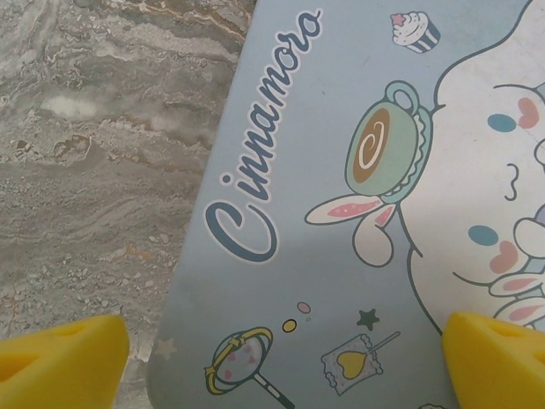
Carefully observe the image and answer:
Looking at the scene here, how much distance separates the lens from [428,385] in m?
0.092

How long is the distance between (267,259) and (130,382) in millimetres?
119

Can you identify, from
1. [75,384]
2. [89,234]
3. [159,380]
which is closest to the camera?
[75,384]

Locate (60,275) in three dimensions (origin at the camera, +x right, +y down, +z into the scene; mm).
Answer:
(-110, 37, 180)

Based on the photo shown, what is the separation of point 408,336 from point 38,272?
0.182 m

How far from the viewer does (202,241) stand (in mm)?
101

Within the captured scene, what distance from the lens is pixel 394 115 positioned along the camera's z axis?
0.337 feet

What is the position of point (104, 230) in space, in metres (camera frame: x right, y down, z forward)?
(-0.088, 0.014, 0.183)

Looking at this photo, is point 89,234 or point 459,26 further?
point 89,234

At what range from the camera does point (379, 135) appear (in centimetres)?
10.2

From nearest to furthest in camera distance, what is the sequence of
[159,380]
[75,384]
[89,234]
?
1. [75,384]
2. [159,380]
3. [89,234]

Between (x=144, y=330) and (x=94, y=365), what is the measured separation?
0.097 meters

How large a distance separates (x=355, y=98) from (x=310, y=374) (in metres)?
0.081

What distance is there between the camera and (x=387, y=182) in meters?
0.100

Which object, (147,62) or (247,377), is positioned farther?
(147,62)

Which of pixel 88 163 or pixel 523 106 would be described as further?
pixel 88 163

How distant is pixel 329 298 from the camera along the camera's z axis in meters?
0.097

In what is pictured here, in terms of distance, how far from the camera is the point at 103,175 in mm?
188

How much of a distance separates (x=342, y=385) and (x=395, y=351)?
0.057 ft

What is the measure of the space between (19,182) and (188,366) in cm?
16.2

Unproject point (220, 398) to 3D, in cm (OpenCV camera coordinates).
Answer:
(-1.4, 5.3, 9.5)

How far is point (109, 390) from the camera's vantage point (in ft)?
0.287

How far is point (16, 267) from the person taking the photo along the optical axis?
0.183 meters
